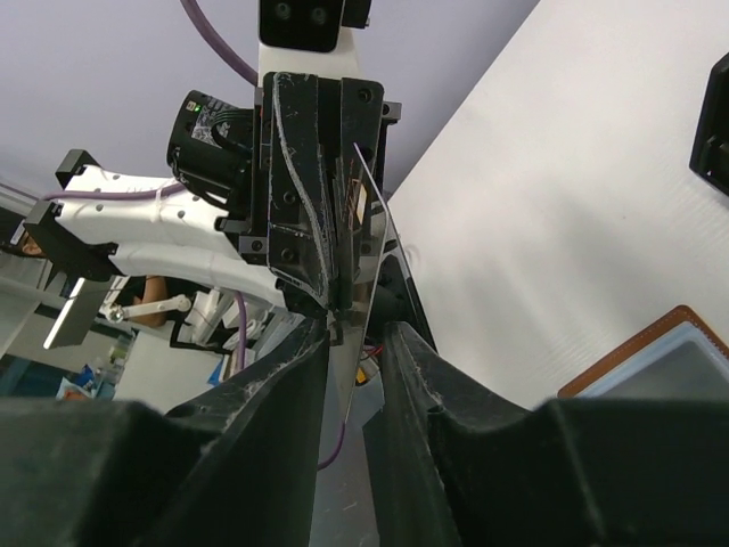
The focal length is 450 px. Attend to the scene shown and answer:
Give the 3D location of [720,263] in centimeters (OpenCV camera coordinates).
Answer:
(21.6, -0.4, 26.7)

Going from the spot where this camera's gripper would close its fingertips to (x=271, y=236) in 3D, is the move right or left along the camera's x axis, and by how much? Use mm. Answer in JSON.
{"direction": "left", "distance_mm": 44}

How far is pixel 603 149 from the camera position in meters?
0.38

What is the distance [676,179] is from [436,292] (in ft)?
0.83

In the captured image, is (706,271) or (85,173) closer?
(706,271)

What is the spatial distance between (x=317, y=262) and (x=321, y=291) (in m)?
0.02

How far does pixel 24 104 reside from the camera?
63.6 centimetres

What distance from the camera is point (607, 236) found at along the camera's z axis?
0.34m

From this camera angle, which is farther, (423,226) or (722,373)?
(423,226)

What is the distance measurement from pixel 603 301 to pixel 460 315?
0.500 ft

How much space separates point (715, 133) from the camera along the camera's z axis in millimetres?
250

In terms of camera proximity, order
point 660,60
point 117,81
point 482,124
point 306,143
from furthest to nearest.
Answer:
point 117,81, point 482,124, point 660,60, point 306,143

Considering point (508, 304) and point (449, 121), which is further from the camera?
point (449, 121)

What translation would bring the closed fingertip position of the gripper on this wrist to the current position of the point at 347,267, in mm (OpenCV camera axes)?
(-2, -20, 11)

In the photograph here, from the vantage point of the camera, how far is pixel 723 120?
24.5 cm

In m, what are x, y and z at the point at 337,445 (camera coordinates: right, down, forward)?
(-0.028, 0.209, 0.532)

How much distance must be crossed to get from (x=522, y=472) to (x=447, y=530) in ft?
0.10

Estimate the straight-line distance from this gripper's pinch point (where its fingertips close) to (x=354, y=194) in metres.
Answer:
0.04

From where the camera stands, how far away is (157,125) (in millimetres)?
670

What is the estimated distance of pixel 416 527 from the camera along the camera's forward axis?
0.07 m

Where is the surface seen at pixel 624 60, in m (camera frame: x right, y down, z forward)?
(0.240, -0.190, 0.403)

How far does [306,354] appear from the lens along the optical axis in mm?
103

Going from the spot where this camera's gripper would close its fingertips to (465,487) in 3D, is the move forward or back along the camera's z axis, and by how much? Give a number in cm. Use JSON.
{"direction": "back", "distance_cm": 10.4}

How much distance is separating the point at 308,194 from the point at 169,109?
56.9 centimetres

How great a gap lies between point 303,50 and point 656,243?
26.4 cm

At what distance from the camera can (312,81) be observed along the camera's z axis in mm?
218

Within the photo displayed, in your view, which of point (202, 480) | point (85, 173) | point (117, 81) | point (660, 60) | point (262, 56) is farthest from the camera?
point (117, 81)
